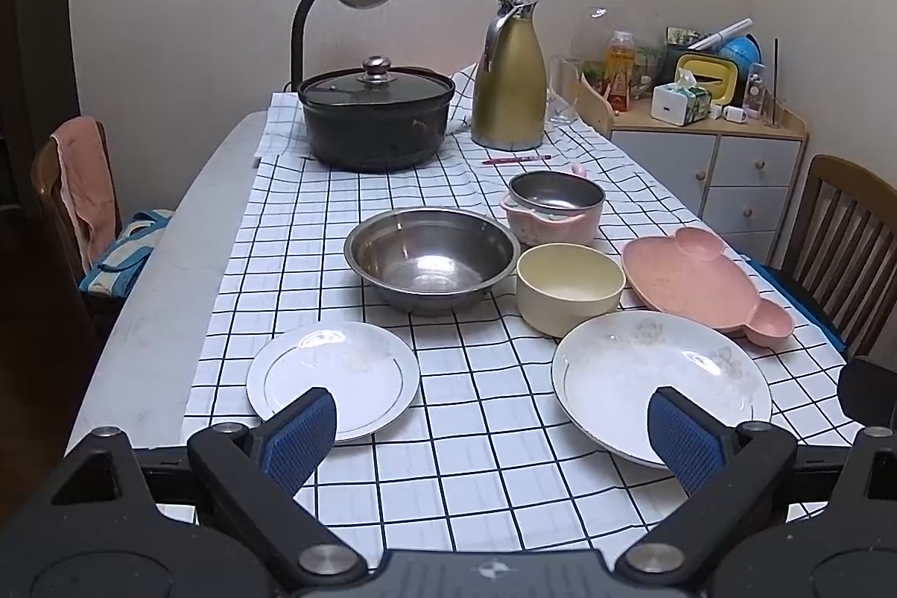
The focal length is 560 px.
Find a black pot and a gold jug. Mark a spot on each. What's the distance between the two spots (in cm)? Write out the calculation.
Black pot: at (376, 115), depth ~ 80.8 cm
Gold jug: at (508, 82), depth ~ 95.1 cm
Gap in the image plane ~ 22.5 cm
Depth gap = 95.1 - 80.8 = 14.3 cm
Straight-line distance = sqrt(gap in the image plane**2 + depth gap**2) = sqrt(22.5**2 + 14.3**2) = 26.7 cm
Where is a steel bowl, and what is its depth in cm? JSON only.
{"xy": [430, 260], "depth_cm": 64.7}
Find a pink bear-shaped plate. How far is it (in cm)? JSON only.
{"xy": [682, 274], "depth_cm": 66.4}
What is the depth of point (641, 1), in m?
1.310
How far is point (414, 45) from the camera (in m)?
1.251
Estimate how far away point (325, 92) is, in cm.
83.6
